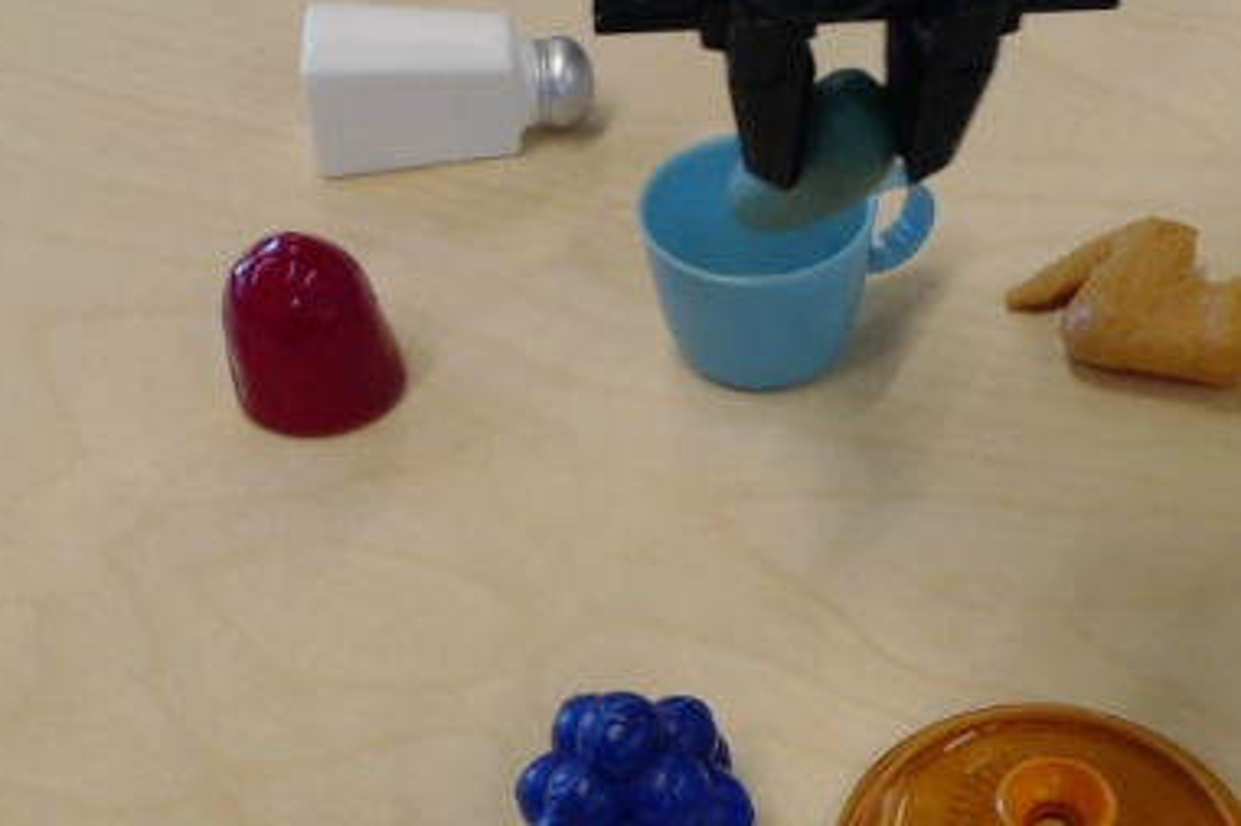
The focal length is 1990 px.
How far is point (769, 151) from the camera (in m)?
0.39
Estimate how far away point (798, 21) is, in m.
0.36
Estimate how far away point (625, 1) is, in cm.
36.5
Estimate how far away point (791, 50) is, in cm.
36.8
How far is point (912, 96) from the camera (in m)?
0.40
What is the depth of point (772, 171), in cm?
39.9
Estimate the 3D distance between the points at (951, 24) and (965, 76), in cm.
1.5
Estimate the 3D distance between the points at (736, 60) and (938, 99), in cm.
4.2
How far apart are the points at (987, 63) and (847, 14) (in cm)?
2.8
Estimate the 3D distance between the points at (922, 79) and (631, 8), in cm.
5.9
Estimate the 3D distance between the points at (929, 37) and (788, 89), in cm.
2.8
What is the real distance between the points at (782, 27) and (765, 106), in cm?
2.1
